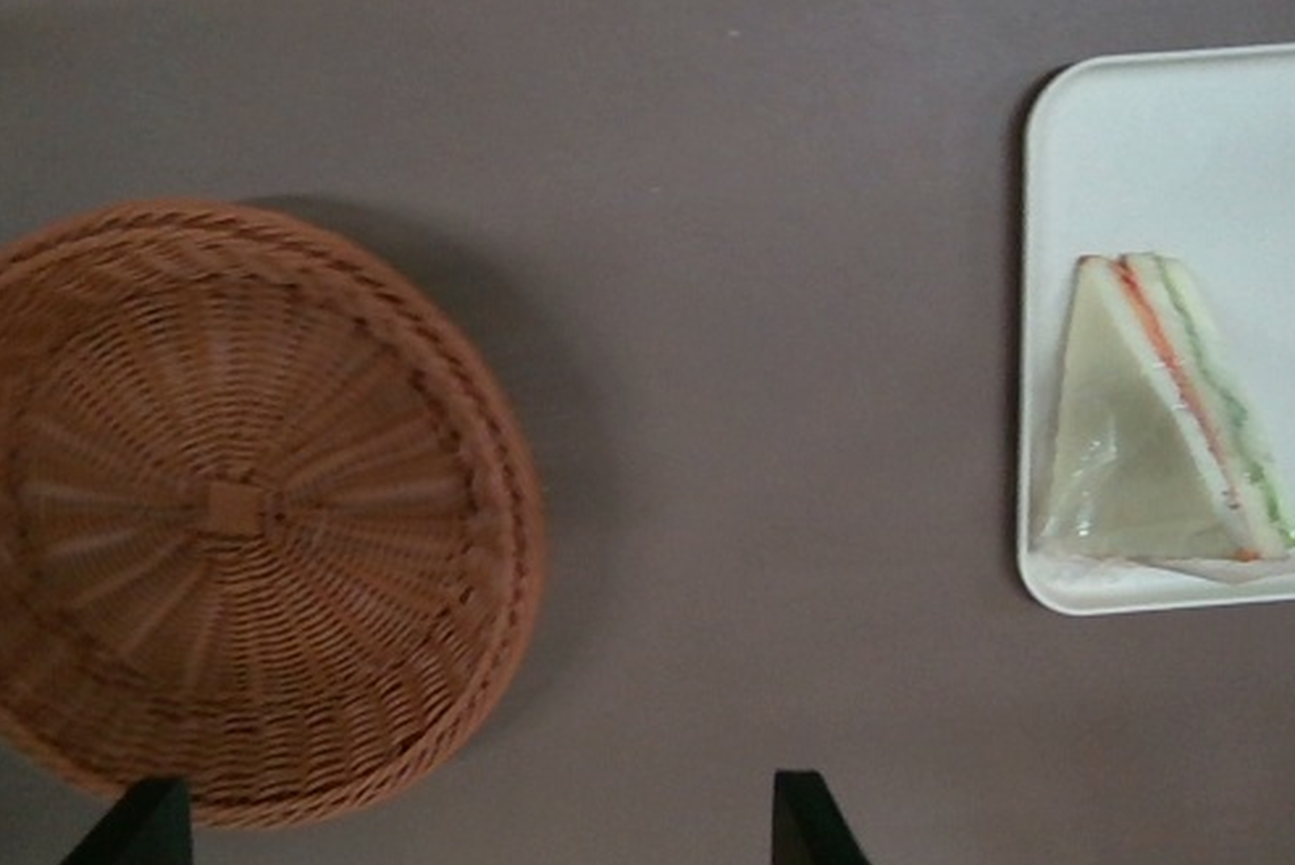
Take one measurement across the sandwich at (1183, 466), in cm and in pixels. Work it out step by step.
Real size ≈ 12.5 cm
Edge pixels: (1169, 565), (1207, 310)
Size in the image = √((1207 - 1169)² + (565 - 310)²) = 258 px
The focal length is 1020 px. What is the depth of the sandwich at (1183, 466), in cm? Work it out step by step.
Distance = focal length × real size / size in the image = 1020 × 12.5 / 258 = 49.4 cm
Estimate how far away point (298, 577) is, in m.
0.490
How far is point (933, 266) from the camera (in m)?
0.474
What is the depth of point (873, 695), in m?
0.524
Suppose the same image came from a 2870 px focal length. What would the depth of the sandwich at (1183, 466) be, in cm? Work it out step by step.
Distance = focal length × real size / size in the image = 2870 × 12.5 / 258 = 139.1 cm
